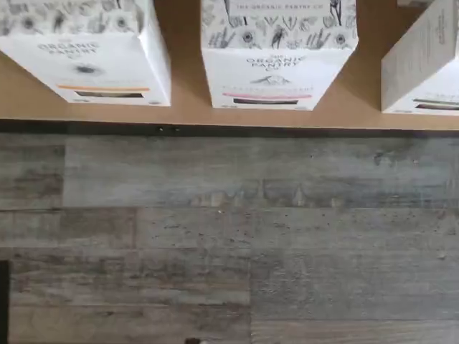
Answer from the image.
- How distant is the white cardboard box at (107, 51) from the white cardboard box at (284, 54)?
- 14.7 cm
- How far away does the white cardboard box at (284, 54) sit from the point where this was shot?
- 34.1 cm
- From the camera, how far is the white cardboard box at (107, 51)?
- 36.2 cm
